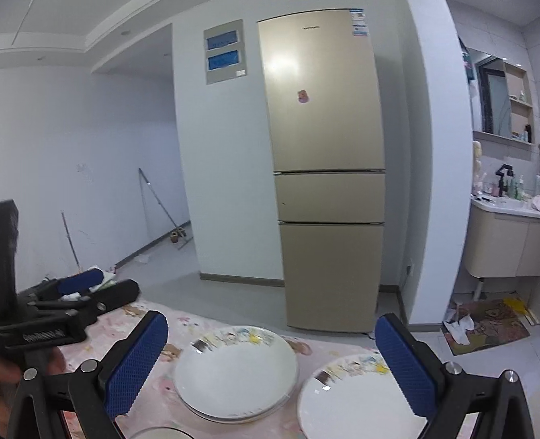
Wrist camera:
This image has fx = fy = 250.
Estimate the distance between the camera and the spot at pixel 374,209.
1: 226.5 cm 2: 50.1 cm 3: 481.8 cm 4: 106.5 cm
4

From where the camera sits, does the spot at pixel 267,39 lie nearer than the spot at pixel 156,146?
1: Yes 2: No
1

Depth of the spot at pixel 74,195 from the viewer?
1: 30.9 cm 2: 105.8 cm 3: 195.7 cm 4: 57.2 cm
3

